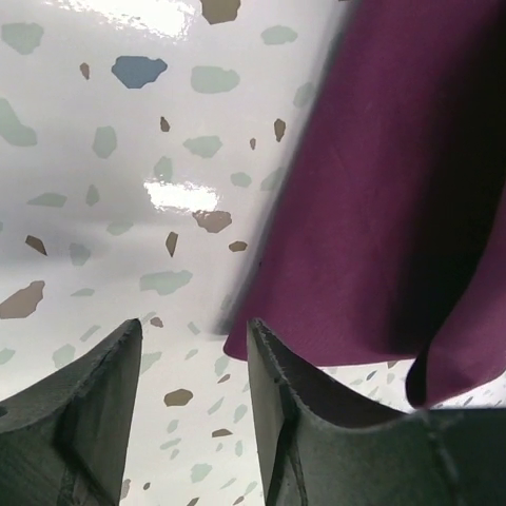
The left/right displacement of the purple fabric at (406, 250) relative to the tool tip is 11.0 centimeters right.
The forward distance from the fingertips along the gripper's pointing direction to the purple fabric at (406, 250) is 6.7 centimeters.
